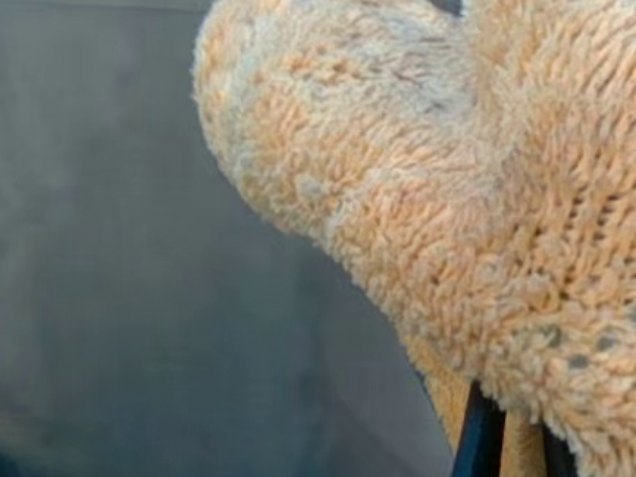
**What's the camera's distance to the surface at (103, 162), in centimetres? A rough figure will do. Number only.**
45

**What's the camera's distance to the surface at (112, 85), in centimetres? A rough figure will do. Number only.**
44

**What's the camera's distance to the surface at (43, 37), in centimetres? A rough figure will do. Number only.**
43

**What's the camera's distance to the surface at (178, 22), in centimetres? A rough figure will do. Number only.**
42

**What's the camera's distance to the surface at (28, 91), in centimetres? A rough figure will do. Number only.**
45

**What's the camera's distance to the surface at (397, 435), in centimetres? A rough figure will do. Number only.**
47

